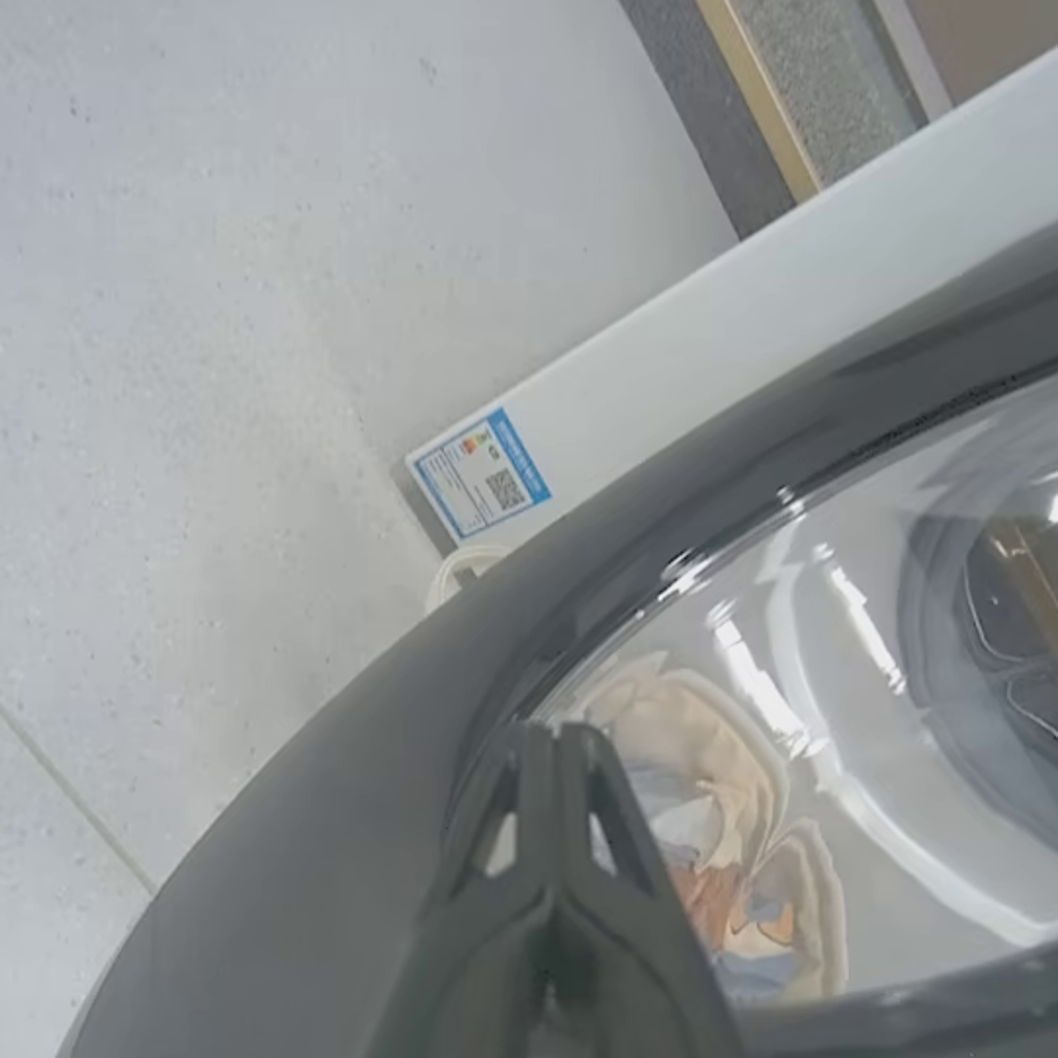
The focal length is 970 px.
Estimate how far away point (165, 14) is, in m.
0.746
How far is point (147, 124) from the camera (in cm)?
73.0
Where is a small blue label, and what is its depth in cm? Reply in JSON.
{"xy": [478, 468], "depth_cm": 66.3}
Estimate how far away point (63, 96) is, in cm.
68.5
